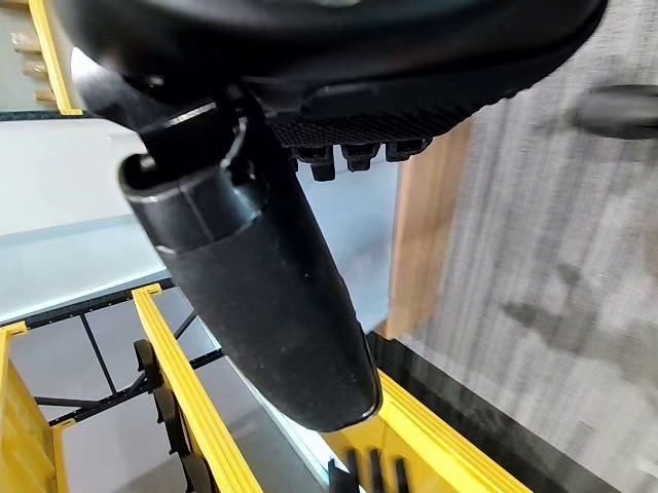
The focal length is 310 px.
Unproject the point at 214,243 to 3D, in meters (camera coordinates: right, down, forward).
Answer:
(-0.022, -0.003, 0.061)

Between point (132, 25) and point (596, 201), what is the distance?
711mm

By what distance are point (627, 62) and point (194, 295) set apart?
0.696 meters

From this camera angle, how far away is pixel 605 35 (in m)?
0.471

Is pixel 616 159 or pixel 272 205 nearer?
pixel 272 205

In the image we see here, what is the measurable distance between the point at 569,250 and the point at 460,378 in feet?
1.514

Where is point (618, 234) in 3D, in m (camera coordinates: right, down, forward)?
(0.501, -0.039, 0.532)

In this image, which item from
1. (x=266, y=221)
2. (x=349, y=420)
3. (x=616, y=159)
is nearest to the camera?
(x=266, y=221)

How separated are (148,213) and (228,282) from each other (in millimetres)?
20

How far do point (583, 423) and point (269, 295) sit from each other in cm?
87.4

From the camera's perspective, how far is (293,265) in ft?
0.227

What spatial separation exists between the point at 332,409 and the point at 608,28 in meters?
0.696

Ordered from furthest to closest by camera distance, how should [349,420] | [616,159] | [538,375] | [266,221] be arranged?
1. [538,375]
2. [616,159]
3. [349,420]
4. [266,221]

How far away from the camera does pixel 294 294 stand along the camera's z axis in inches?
2.81

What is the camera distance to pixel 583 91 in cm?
51.4

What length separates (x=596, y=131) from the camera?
0.516 m

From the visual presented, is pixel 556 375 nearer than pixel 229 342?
No

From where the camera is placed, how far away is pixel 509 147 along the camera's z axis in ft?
2.051

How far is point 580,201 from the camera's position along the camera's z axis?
561 millimetres

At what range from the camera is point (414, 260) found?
0.685 meters

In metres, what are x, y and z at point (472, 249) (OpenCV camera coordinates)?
(0.348, -0.019, 0.746)

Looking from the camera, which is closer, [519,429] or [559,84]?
[559,84]

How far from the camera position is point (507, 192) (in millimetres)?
652
